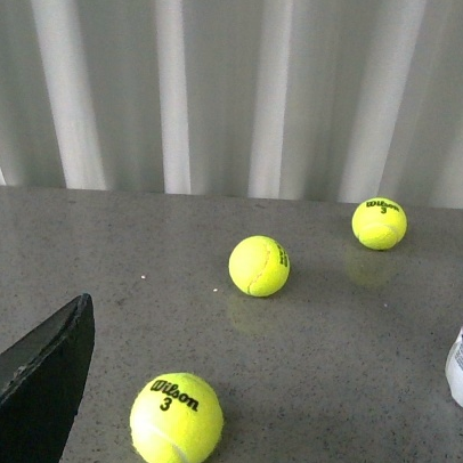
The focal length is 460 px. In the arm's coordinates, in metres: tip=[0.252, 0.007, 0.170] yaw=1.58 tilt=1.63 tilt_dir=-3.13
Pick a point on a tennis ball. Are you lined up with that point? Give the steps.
Tennis ball: pixel (176, 420)
Where the gripper would land if lowered straight down: below the image
Offset right in the image: about -0.042 m
Offset up in the image: about 0.136 m
Image right, in the arm's axes = (cos(yaw), sin(yaw)) = (cos(1.58), sin(1.58)) = (-0.009, 1.000)
Image up, in the arm's axes = (-sin(yaw), cos(yaw)) = (-1.000, -0.009)
Move = offset right * image right + offset up * image up = -0.042 * (-0.009, 1.000) + 0.136 * (-1.000, -0.009) = (-0.136, -0.043) m
New position = tip + move = (0.252, 0.007) + (-0.136, -0.043) = (0.116, -0.036) m
Length of the move = sqrt((-0.136)^2 + (-0.043)^2) = 0.143 m
Lined up (within 0.02 m)? 0.143 >= 0.02, so no
